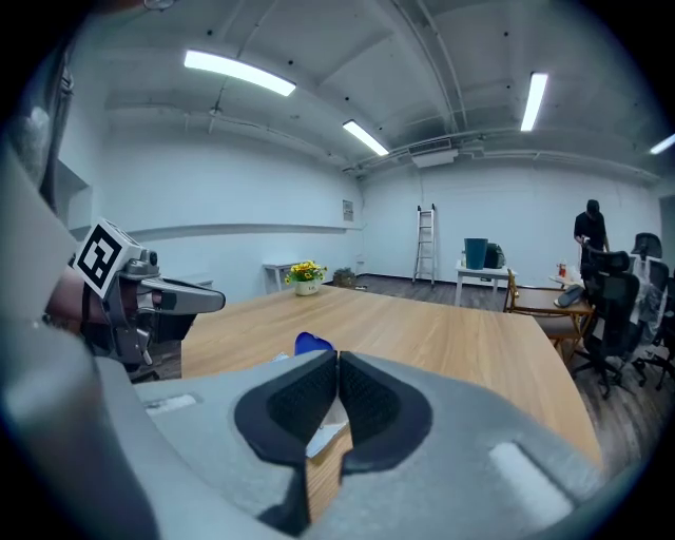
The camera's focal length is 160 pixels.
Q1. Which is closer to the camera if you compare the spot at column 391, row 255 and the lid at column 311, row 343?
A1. the lid at column 311, row 343

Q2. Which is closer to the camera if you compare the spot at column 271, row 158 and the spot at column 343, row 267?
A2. the spot at column 271, row 158

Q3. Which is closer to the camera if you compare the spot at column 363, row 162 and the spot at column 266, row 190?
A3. the spot at column 266, row 190

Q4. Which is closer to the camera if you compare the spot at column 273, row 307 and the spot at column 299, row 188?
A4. the spot at column 273, row 307

